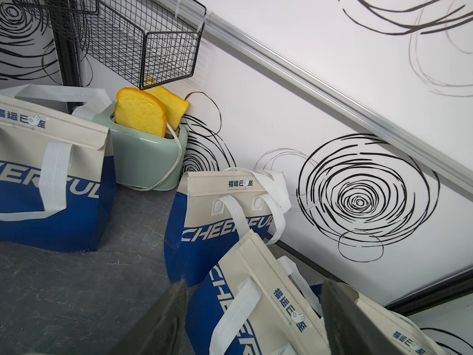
Work out how far left or right the takeout bag at <46, 182> is from the claw. [cm] A rough figure will do.
To line the gripper up with the takeout bag at <46, 182>, it needs to move 28 centimeters to the left.

Quick check: fingertips to the takeout bag at <46, 182>, along the approach axis, how far (cm)? A rough figure will do.
The fingertips would draw even with the takeout bag at <46, 182> after a forward move of 17 centimeters.

